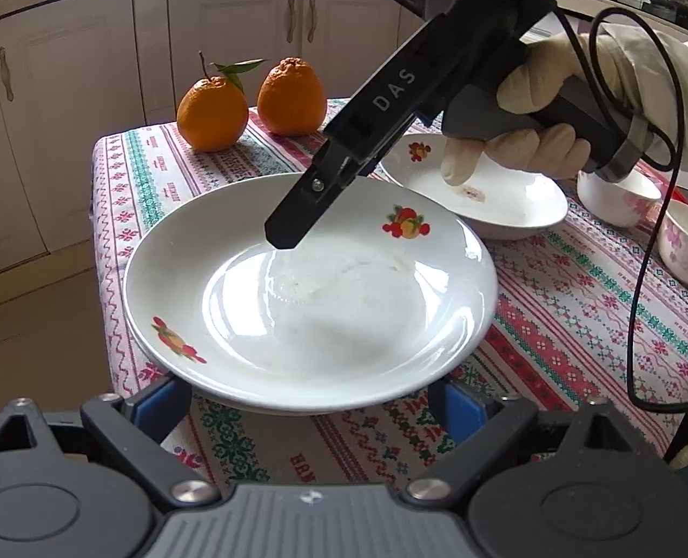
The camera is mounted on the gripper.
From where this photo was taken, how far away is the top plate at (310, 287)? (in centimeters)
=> About 20.5 centimeters.
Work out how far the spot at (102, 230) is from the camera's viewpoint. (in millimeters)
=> About 283 millimeters.
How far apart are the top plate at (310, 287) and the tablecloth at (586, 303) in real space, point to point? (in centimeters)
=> About 21.0 centimeters.
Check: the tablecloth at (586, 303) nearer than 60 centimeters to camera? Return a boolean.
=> True
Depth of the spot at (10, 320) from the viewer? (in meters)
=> About 0.853 meters.
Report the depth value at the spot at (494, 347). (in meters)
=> About 0.226 meters.
